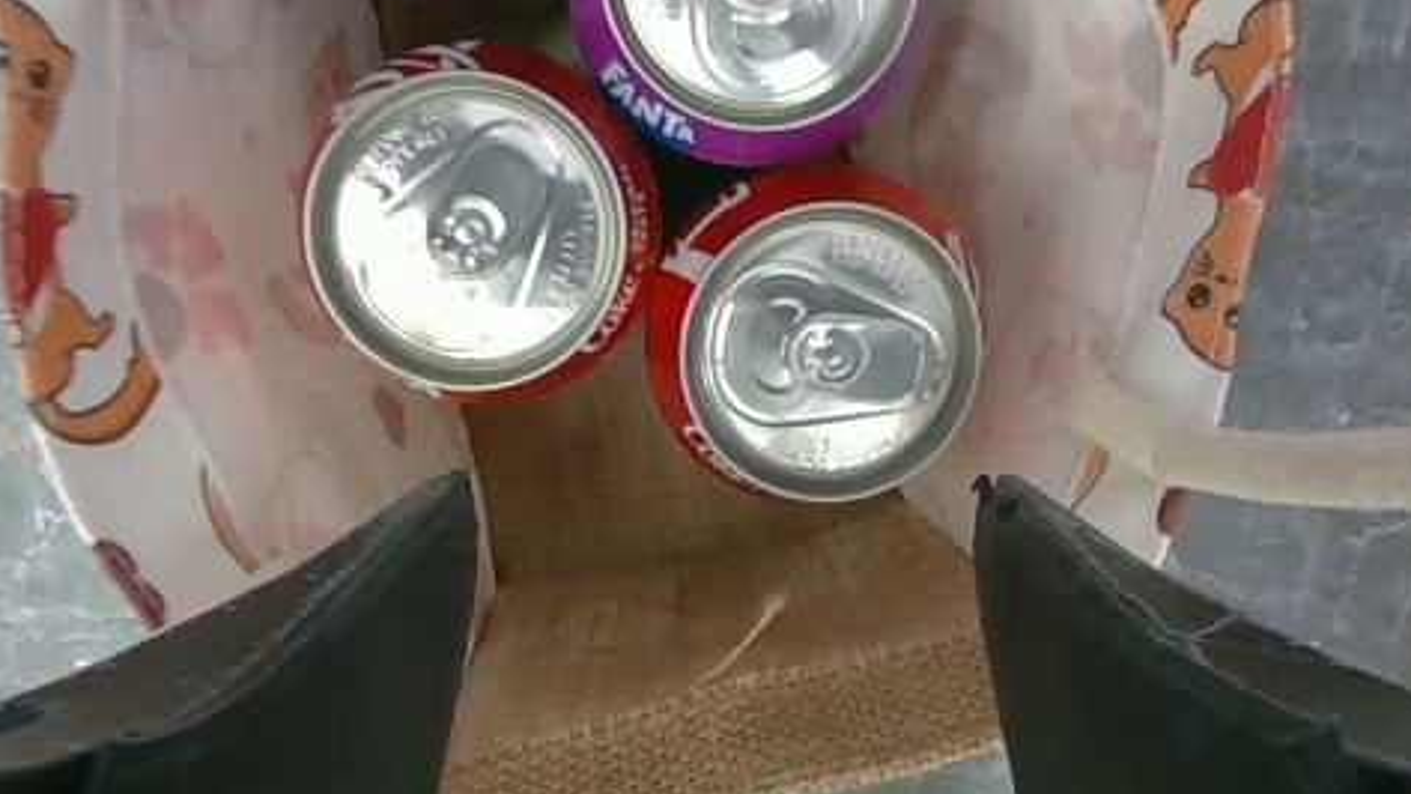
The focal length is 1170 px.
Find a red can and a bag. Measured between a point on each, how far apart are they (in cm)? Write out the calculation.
Red can: at (812, 332), depth ≈ 20.6 cm
Bag: at (699, 649), depth ≈ 23.4 cm
Difference in the image plane ≈ 6.6 cm
Depth difference = 23.4 − 20.6 = 2.8 cm
Total distance = √(difference in the image plane² + depth difference²) = √(6.6² + 2.8²) = 7.2 cm
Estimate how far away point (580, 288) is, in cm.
20.1
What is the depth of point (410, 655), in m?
0.12
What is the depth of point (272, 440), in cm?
21.6
